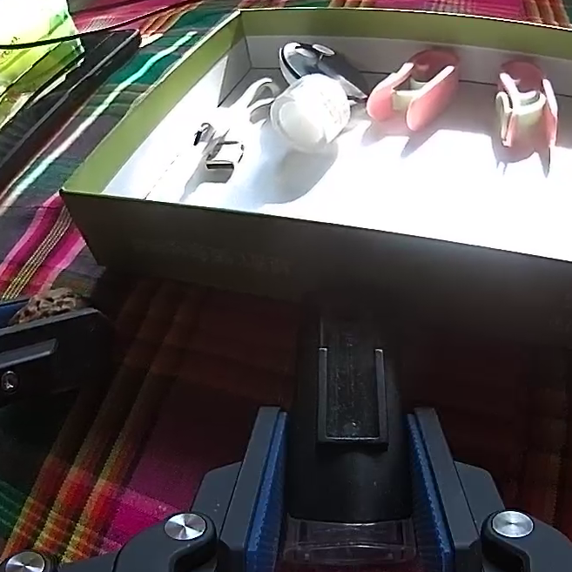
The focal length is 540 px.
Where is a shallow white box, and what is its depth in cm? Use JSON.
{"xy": [432, 262], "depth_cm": 13.1}
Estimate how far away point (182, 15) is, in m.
0.347
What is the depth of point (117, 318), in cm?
16.7
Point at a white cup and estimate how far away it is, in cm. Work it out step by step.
Position in the image: (309, 113)
Edges: (283, 137), (344, 84)
Size in the image = √((344 − 283)² + (137 − 84)²) = 81 px
Actual size ≈ 3.2 cm
Depth = focal length × actual size ÷ size in the image = 540 × 3.2 ÷ 81 = 21.3 cm
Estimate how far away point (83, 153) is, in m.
0.238
